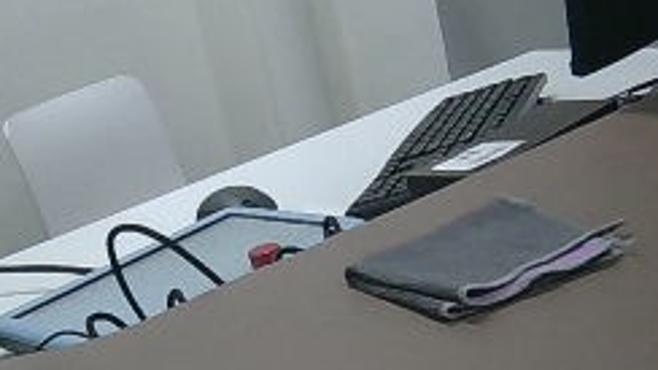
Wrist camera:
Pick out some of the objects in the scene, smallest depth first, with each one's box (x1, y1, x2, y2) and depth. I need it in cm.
- gray folded cloth: [345, 197, 628, 321]; 71.7 cm
- black keyboard: [345, 73, 547, 219]; 143.3 cm
- white chair: [3, 76, 186, 235]; 232.0 cm

